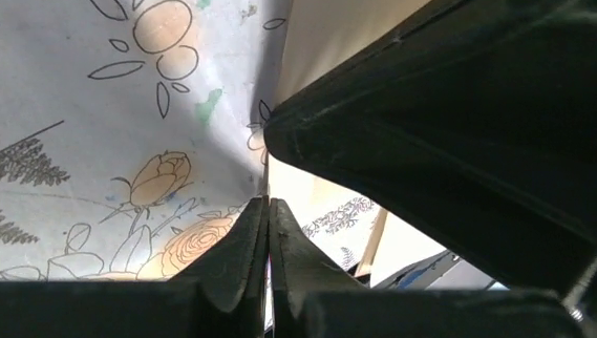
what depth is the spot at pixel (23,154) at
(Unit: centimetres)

8.8 centimetres

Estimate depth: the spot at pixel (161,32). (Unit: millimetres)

89 millimetres

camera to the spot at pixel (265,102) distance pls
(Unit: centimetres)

12.4 centimetres

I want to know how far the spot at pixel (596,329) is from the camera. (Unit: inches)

3.3 inches

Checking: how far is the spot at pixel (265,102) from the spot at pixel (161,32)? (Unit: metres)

0.041 metres

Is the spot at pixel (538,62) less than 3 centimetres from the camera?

no

